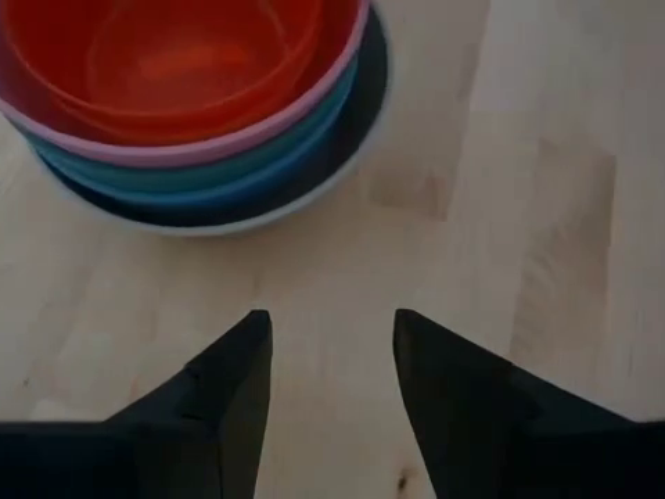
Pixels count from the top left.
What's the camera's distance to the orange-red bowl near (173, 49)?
23.2 cm.
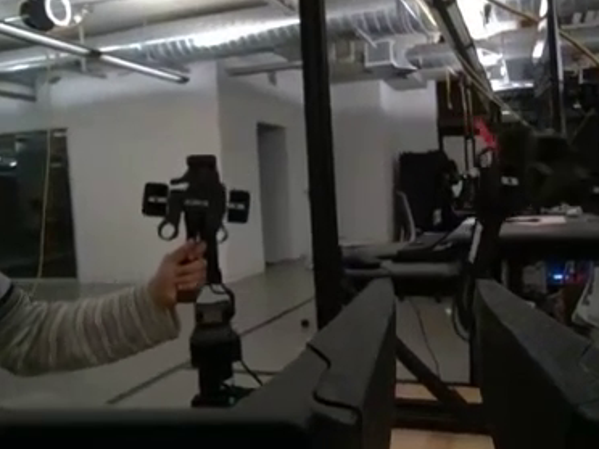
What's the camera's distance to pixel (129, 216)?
638.0 cm.
